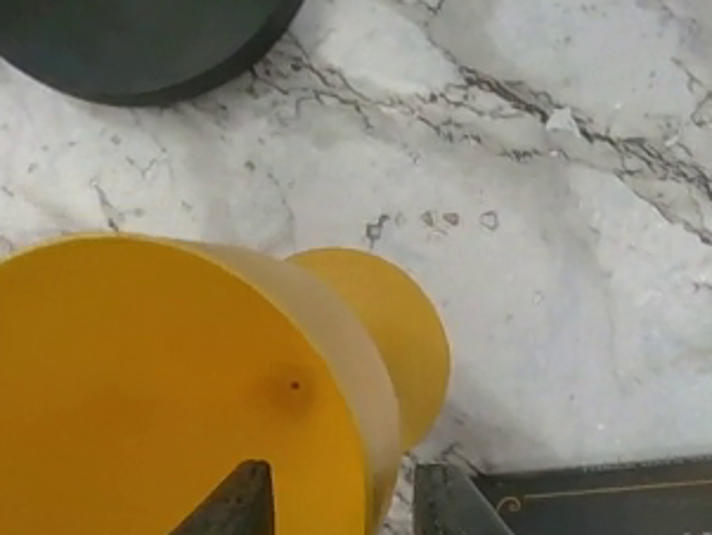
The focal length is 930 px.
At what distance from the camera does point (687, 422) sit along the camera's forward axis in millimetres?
285

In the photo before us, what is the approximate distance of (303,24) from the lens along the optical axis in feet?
0.995

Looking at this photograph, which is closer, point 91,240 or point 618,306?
point 91,240

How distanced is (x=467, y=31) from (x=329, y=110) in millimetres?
49

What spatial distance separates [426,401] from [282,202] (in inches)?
3.13

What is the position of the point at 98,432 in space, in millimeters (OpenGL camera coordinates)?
(-46, -30, -167)

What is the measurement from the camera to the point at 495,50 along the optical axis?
293 millimetres

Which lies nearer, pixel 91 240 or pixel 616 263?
pixel 91 240

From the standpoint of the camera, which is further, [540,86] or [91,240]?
[540,86]

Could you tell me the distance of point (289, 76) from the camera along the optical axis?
1.000 ft

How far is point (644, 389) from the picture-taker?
287mm

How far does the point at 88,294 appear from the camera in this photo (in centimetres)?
14.9

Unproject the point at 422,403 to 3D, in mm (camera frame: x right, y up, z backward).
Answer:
(21, -43, -288)

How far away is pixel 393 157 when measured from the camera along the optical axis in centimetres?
29.9

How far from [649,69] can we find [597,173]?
0.112 feet

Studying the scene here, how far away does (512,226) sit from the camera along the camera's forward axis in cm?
29.3

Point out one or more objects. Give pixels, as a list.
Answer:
- orange wine glass (100, 432)
